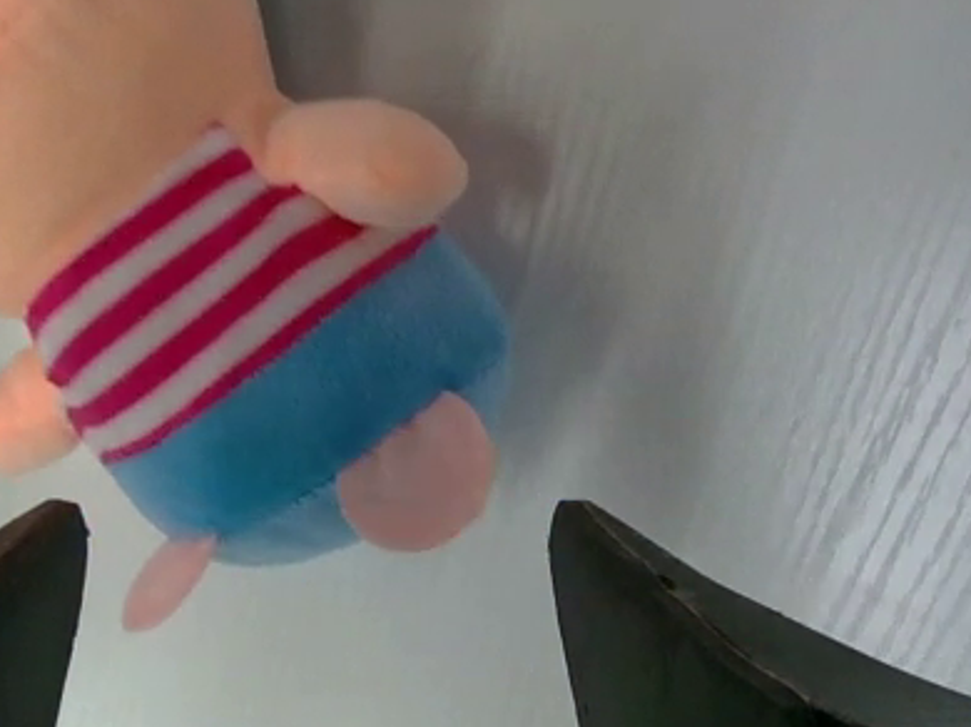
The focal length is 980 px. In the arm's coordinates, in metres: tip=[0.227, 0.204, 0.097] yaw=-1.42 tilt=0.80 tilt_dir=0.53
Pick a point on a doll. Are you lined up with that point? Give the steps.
Doll: pixel (11, 103)
Where the gripper would land if it went straight down: (370, 481)
Gap right in the image ≈ -0.053 m
Gap up in the image ≈ 0.065 m
Image right, in the arm's axes = (cos(yaw), sin(yaw)) = (cos(-1.42), sin(-1.42)) = (0.150, -0.989)
Image up, in the arm's axes = (-sin(yaw), cos(yaw)) = (0.989, 0.150)
Move = gap right * image right + gap up * image up = -0.053 * (0.150, -0.989) + 0.065 * (0.989, 0.150) = (0.056, 0.062) m
Target = tip + move = (0.227, 0.204) + (0.056, 0.062) = (0.283, 0.266) m
Length of the move = sqrt(0.056^2 + 0.062^2) = 0.084 m
Lined up (within 0.02 m)? 0.084 >= 0.02, so no
